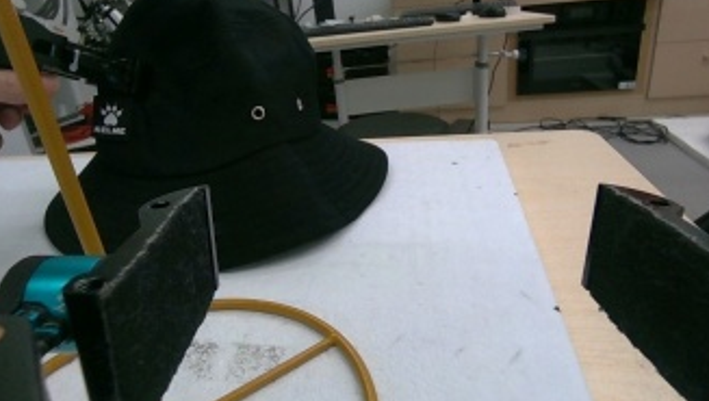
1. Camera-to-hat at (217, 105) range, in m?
0.312
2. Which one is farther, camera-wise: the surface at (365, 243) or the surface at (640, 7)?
surface at (640, 7)
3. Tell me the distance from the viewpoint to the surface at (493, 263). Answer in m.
0.268
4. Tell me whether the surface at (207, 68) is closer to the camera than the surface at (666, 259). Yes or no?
no
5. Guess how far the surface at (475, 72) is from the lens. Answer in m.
1.937
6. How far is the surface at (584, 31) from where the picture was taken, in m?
2.412
